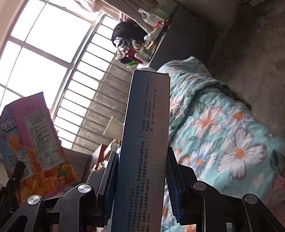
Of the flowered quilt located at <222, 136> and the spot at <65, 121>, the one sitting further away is the spot at <65, 121>.
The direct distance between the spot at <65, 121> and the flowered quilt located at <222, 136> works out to 8.5 ft.
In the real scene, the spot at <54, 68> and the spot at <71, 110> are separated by 2.3 ft, point to point.
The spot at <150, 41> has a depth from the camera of 4.1 ft.
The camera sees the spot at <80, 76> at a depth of 7.7 ft.
